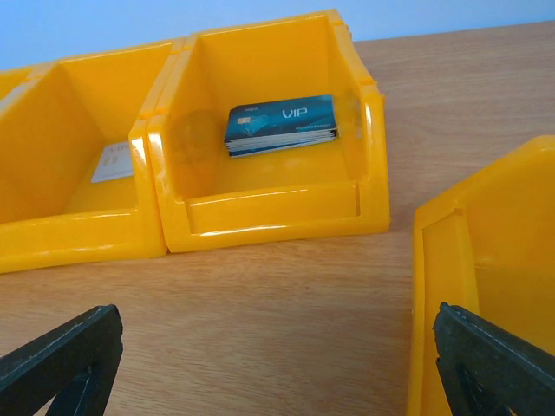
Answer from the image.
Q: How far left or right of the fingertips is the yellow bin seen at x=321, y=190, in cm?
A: 2.2 centimetres to the right
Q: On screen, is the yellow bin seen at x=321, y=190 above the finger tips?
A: yes
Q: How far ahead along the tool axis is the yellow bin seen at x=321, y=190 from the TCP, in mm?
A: 90 millimetres
